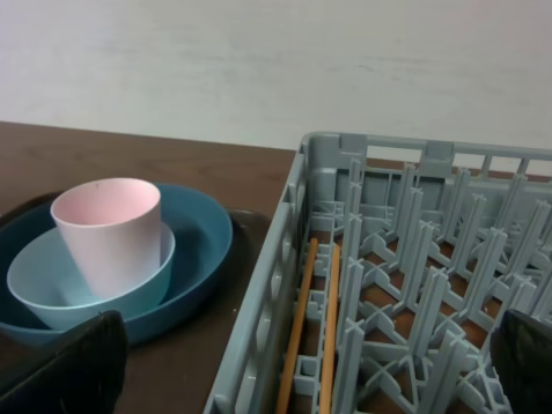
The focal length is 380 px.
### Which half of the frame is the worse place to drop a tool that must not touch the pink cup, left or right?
left

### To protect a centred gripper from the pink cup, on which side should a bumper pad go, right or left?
left

